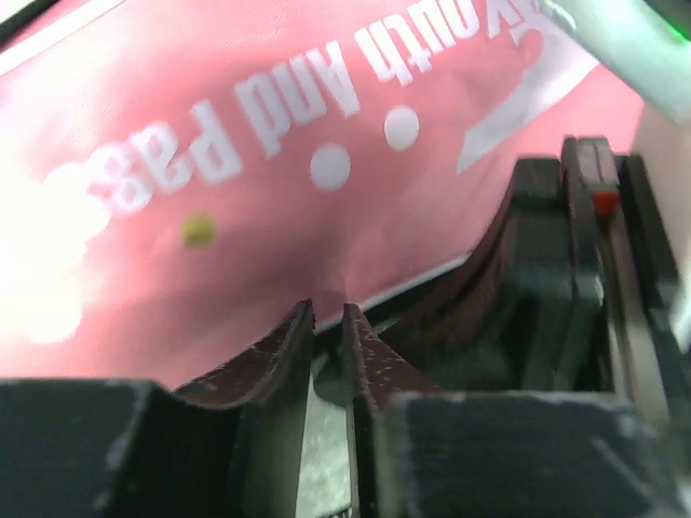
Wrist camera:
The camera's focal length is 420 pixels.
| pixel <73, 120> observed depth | 11.5 cm |
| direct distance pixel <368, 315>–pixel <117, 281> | 9.3 cm |
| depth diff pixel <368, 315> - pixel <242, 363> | 8.3 cm |
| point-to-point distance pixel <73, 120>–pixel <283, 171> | 6.1 cm |
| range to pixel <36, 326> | 12.9 cm |
